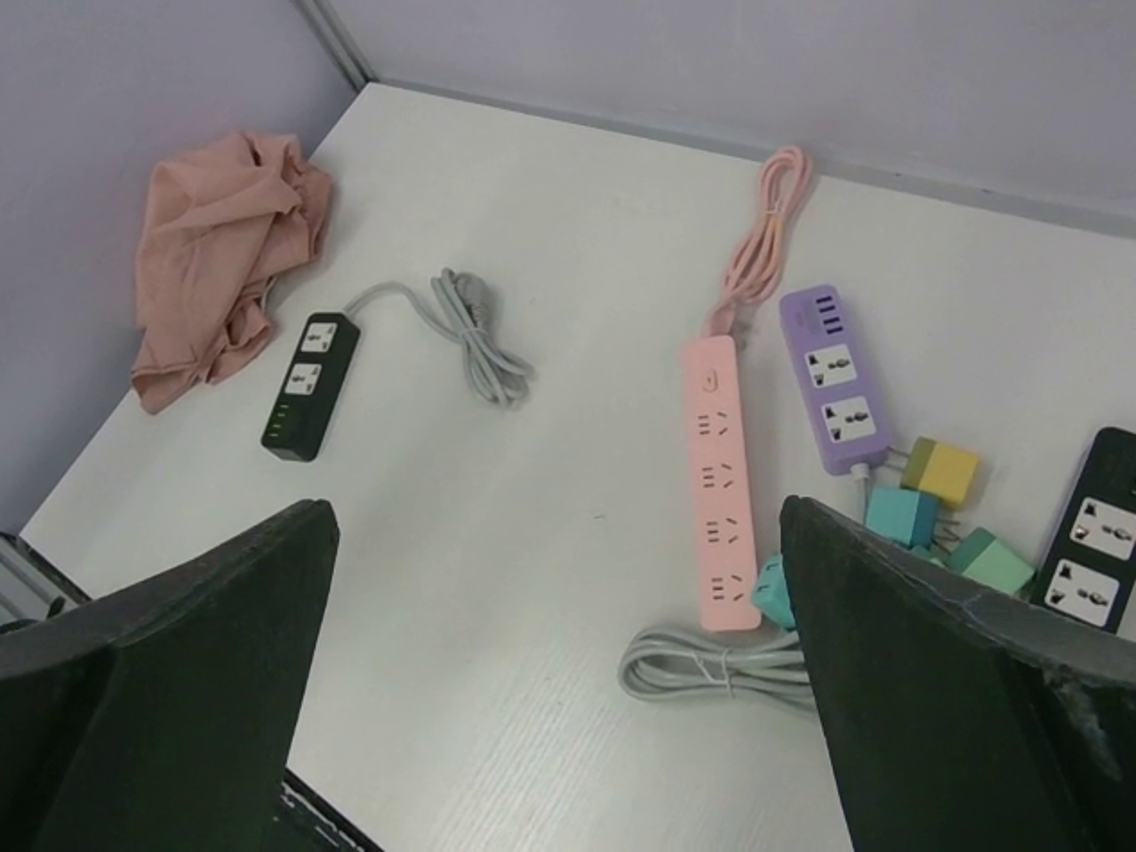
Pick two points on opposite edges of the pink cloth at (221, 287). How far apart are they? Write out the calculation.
Physical span ≈ 29.3 cm
Opposite edges: (205, 379), (250, 132)
Span in pixels = √((250 − 205)² + (379 − 132)²) = 251 px
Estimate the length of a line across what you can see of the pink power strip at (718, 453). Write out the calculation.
Physical span ≈ 22.8 cm
Opposite edges: (710, 338), (731, 630)
Span in pixels = √((731 − 710)² + (630 − 338)²) = 293 px
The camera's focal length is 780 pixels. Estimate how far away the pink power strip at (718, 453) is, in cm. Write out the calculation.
Depth = focal length × physical span ÷ span in pixels = 780 × 22.8 ÷ 293 = 60.7 cm
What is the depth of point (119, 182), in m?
0.855
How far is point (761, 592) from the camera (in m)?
0.544
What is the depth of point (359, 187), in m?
0.938
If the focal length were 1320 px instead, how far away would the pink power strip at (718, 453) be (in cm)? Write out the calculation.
Depth = focal length × physical span ÷ span in pixels = 1320 × 22.8 ÷ 293 = 102.7 cm
